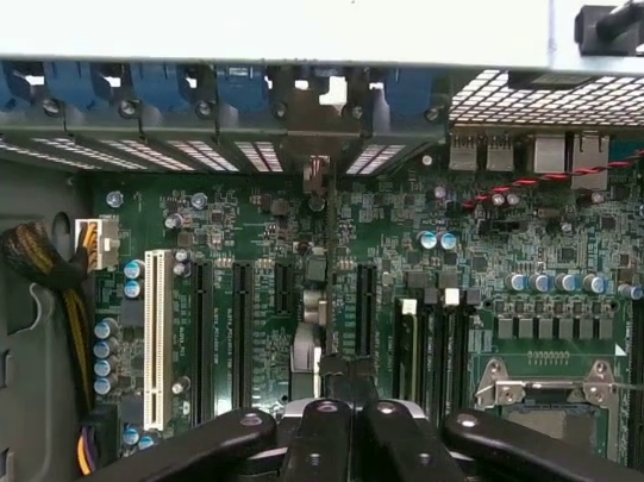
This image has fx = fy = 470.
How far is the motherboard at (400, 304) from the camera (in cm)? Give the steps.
True size ~ 27.5 cm
Edge pixels: (97, 299), (633, 309)
Apparent size = sqrt((633 - 97)**2 + (309 - 299)**2) = 536 px
Depth = focal length * true size / apparent size = 470 * 27.5 / 536 = 24.1 cm
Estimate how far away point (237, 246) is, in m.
0.236
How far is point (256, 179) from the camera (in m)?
0.236
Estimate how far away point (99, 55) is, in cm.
8.5
